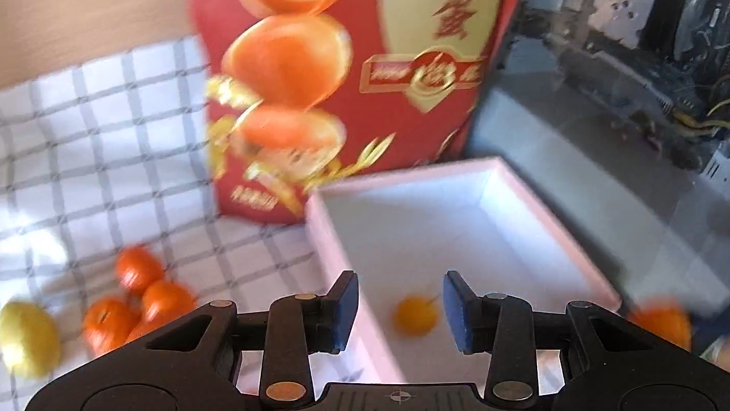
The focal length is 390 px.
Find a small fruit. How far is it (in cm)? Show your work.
Position in the image: (415, 315)
Opposite edges: (416, 295), (416, 337)
Size in pixels = 337 - 295 = 42 px
True size: about 3.4 cm
Distance from the camera = focal length * true size / size in pixels = 390 * 3.4 / 42 = 31.6 cm
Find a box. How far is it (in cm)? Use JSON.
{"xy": [397, 176], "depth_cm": 33.3}
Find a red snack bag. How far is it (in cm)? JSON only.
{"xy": [346, 1], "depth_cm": 23.0}
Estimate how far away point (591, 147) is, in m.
0.329
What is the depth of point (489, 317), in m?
0.102
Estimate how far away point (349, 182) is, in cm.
31.6
